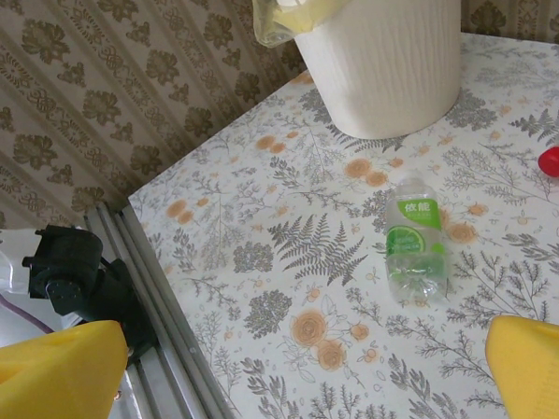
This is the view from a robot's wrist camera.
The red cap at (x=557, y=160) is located 41.4 centimeters from the end effector's fingertips.
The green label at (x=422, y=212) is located 32.1 centimeters from the end effector's fingertips.
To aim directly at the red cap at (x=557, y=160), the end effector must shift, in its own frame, down.
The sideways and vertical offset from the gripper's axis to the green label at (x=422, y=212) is 13.0 centimeters right and 10.6 centimeters down.
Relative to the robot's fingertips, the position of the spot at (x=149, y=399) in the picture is lower.
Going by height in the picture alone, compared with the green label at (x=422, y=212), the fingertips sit lower.
